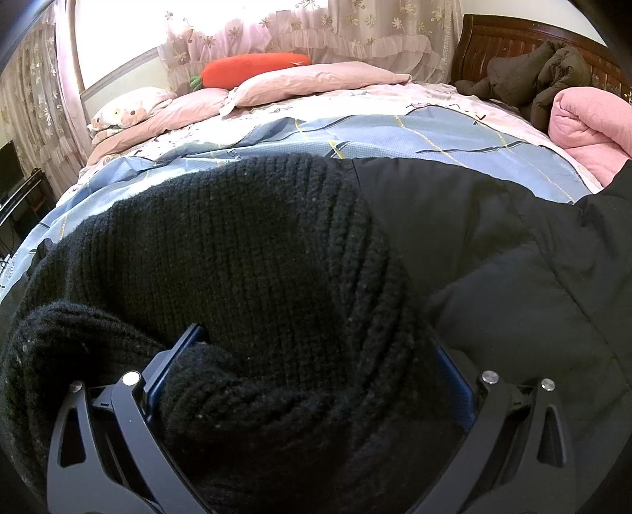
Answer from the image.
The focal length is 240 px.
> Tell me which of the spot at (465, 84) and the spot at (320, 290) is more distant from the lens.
The spot at (465, 84).
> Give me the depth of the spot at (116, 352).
8.2 centimeters.
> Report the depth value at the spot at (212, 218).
11.3 centimeters.
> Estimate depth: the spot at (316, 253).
10.0 centimeters.
